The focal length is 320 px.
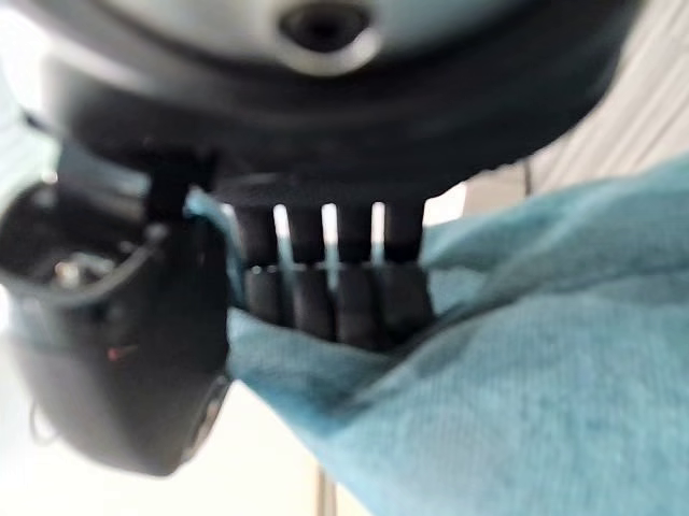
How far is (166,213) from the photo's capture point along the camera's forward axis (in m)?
0.068

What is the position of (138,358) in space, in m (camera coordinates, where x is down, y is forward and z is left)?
(0.019, 0.069, 0.044)

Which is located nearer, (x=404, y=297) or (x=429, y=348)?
(x=429, y=348)

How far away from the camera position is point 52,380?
0.065 m

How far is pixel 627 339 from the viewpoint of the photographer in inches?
2.68

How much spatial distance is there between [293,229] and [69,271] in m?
0.069

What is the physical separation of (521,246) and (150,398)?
0.133 metres

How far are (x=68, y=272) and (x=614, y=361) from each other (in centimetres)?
11.3

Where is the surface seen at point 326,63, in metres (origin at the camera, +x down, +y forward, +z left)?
(-0.033, 0.052, 0.003)

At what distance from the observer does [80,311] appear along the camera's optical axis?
6.0cm

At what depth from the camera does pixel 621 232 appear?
0.335 ft

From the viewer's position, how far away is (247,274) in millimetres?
129

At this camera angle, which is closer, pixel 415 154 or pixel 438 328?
pixel 415 154

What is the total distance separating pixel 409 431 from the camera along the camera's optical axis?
0.246 ft

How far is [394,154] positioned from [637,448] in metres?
0.074

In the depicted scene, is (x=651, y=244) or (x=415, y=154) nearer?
(x=415, y=154)

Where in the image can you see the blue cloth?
[539,356]

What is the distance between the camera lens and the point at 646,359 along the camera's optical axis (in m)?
0.065
